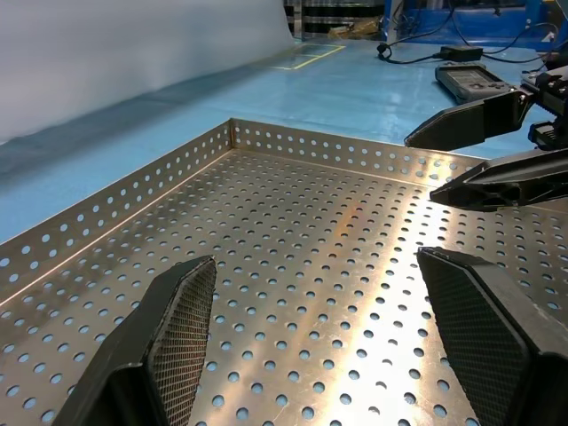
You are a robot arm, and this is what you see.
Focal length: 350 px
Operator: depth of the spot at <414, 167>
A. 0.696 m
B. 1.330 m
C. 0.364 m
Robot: C
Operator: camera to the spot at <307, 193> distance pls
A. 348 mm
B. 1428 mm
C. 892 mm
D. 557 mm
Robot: A
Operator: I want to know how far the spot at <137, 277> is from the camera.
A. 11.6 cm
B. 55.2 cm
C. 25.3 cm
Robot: C
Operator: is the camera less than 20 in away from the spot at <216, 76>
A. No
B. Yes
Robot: A
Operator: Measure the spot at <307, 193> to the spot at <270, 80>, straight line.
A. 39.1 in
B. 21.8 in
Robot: B
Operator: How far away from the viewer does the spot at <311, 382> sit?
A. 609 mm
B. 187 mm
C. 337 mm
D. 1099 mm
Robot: B
